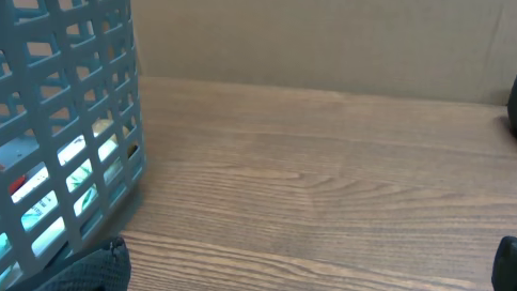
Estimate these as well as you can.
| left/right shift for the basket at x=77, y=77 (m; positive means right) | -0.150 |
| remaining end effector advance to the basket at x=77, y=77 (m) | 0.148 |
